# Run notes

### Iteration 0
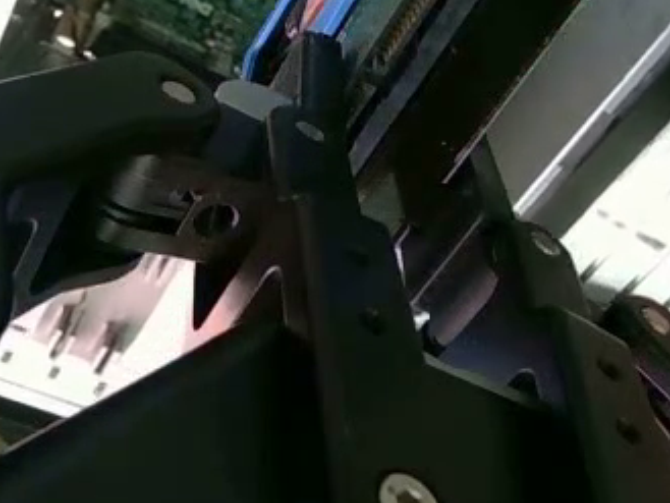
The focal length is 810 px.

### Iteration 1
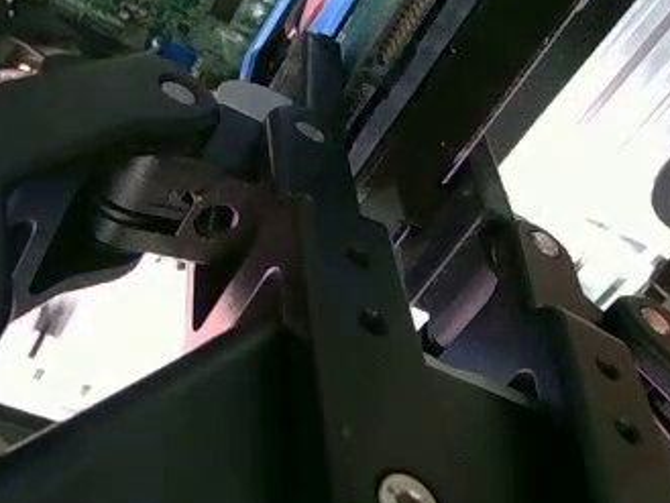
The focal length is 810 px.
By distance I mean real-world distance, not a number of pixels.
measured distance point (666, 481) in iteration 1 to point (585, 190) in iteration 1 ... 51.4 cm
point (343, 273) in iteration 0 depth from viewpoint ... 9.0 cm
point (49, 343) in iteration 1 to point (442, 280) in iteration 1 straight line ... 54.2 cm
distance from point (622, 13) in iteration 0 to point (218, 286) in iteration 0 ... 34.0 cm
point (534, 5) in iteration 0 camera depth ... 12.8 cm
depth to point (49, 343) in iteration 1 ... 61.7 cm
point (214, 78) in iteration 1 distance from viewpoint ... 48.4 cm
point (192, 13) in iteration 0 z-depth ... 45.8 cm
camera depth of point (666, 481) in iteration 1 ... 8.6 cm
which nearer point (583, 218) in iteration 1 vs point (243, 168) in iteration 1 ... point (243, 168) in iteration 1
